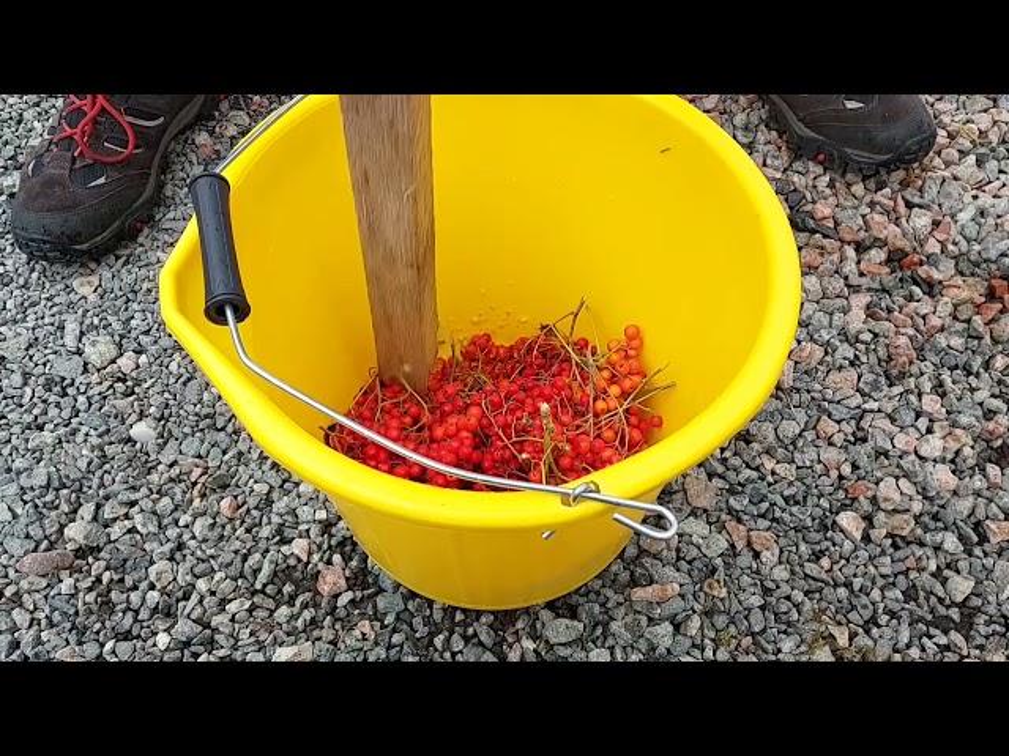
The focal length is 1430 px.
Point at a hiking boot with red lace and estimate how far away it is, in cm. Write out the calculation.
Pixel: (98, 172)
Endpoints: (22, 251), (172, 95)
Span in pixels = sqrt((172 - 22)^2 + (251 - 95)^2) = 216 px
True span ≈ 15.2 cm
Distance from the camera = focal length * true span / span in pixels = 1430 * 15.2 / 216 = 100.6 cm
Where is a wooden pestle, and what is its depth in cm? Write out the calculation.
Pixel: (394, 227)
Endpoints: (382, 95), (417, 391)
Span in pixels = sqrt((417 - 382)^2 + (391 - 95)^2) = 298 px
True span ≈ 15.1 cm
Distance from the camera = focal length * true span / span in pixels = 1430 * 15.1 / 298 = 72.5 cm
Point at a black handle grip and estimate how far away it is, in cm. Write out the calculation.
Pixel: (218, 249)
Endpoints: (207, 174), (226, 323)
Span in pixels = sqrt((226 - 207)^2 + (323 - 174)^2) = 150 px
True span ≈ 7.1 cm
Distance from the camera = focal length * true span / span in pixels = 1430 * 7.1 / 150 = 67.7 cm
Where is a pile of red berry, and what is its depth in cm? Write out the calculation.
Pixel: (513, 410)
Endpoints: (327, 438), (670, 385)
Span in pixels = sqrt((670 - 327)^2 + (438 - 385)^2) = 347 px
True span ≈ 20.2 cm
Distance from the camera = focal length * true span / span in pixels = 1430 * 20.2 / 347 = 83.2 cm
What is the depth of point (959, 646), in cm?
84.8
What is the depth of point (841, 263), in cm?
98.6
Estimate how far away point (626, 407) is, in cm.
82.2
